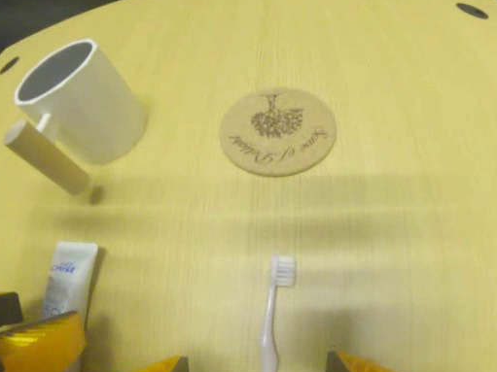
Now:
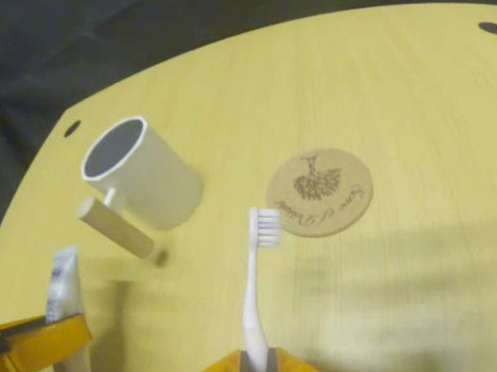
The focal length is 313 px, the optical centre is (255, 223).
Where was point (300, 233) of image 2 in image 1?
[255, 171]
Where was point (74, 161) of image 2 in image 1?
[8, 89]
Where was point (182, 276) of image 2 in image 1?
[118, 217]
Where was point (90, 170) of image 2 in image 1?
[25, 94]
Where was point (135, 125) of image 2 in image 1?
[83, 48]
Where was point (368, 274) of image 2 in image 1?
[329, 219]
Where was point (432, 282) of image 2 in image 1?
[396, 232]
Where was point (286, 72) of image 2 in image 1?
[250, 15]
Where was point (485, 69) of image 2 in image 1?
[458, 43]
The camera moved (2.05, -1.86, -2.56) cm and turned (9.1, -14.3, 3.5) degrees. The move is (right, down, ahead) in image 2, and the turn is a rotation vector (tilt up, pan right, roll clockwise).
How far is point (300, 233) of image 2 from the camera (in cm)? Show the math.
In image 1: (255, 171)
Lens distortion: too large to triangulate
Estimated depth ≈ 25.9 cm
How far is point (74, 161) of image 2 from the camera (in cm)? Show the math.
In image 1: (8, 89)
Lens distortion: too large to triangulate
Estimated depth ≈ 52.3 cm
